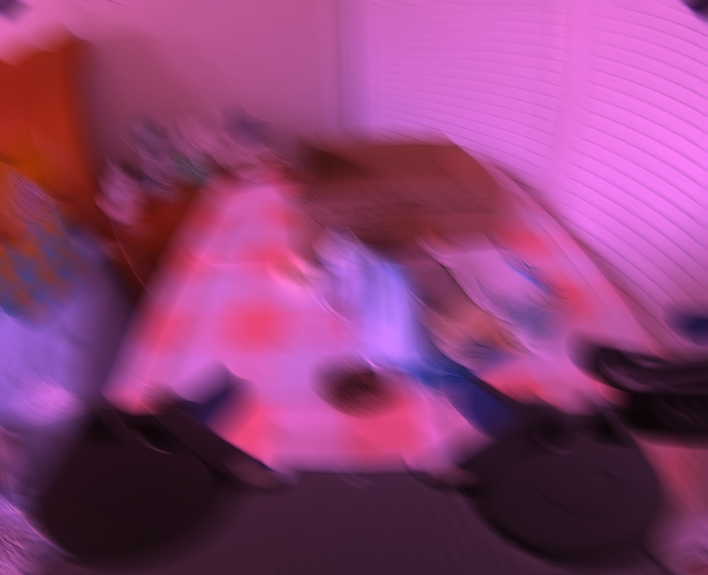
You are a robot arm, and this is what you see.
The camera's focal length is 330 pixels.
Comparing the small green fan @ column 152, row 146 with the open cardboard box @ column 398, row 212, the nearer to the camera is the open cardboard box.
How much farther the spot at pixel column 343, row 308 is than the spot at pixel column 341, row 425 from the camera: 9 cm.
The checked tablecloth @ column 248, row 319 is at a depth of 32 cm.
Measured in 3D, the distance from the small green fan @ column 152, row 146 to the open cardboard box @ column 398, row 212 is 70 cm.
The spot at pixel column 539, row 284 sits 32 cm from the camera.
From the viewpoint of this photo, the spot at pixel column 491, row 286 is 32 cm away.
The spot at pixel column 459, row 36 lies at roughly 52 cm from the camera.
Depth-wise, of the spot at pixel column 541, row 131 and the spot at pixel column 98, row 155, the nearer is the spot at pixel column 541, row 131.
